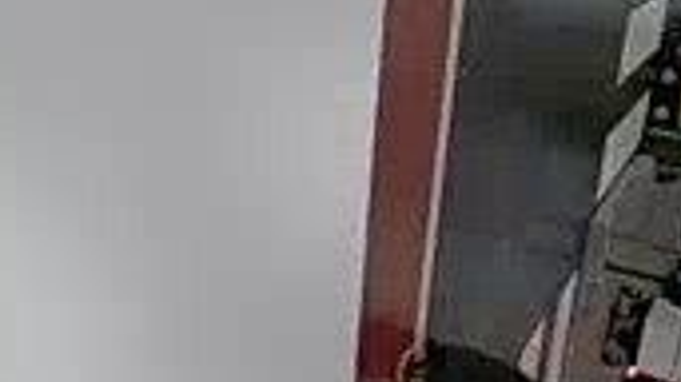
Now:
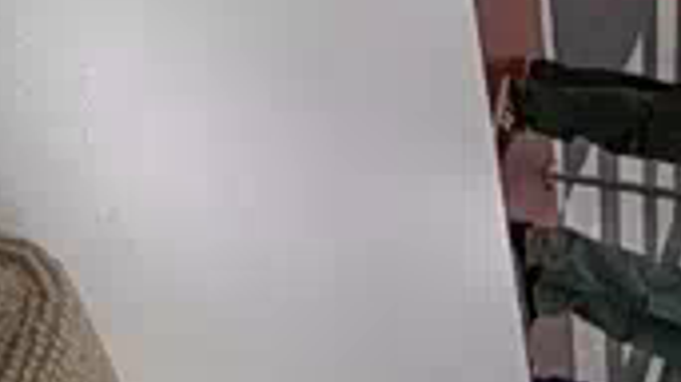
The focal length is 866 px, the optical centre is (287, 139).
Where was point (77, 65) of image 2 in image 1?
out of view
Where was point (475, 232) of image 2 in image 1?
out of view
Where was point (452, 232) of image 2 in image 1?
out of view
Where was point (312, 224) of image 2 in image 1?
out of view
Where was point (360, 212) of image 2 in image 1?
out of view
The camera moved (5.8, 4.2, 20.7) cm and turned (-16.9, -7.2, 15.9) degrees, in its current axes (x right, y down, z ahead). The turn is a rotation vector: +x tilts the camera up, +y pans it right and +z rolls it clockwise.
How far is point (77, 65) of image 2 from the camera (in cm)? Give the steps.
In image 1: out of view, so can't triangulate
Estimated depth ≈ 24.4 cm
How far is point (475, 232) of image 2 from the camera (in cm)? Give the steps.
In image 1: out of view, so can't triangulate
Estimated depth ≈ 51.9 cm
